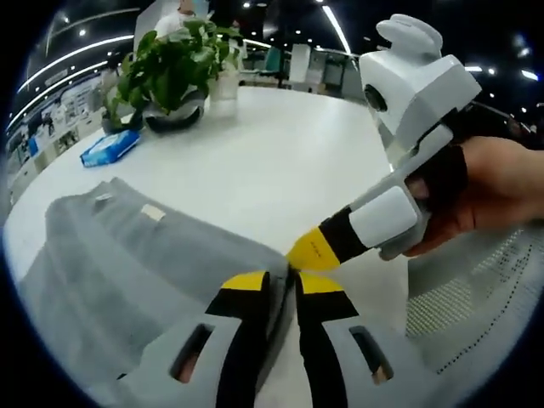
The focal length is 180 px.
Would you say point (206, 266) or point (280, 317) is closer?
point (280, 317)

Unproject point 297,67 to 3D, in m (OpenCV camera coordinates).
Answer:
(0.548, -3.997, 4.486)

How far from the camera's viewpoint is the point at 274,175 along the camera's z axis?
25.4cm

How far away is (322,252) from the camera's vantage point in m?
0.10

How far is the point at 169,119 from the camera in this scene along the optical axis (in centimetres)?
34.7

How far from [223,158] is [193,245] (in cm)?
17.3

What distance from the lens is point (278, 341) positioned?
0.314 ft

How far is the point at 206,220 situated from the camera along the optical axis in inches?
6.99

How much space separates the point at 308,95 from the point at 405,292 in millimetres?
1268

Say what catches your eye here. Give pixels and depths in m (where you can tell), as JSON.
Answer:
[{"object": "grey folded towel", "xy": [128, 271]}, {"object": "potted plant", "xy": [166, 73], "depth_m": 0.252}, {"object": "white table", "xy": [281, 161], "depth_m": 0.290}, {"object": "blue wipes pack", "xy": [109, 147]}, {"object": "small label", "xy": [153, 213], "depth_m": 0.167}]

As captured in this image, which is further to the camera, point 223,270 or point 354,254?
point 223,270

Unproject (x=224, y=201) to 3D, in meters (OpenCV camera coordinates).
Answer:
(-0.063, 0.004, 0.204)

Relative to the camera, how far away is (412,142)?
0.299 ft

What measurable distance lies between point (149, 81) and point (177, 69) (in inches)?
2.69

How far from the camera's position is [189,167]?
0.26 metres

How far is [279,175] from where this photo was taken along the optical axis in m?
0.26

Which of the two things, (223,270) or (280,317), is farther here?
(223,270)

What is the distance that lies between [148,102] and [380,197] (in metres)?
0.46
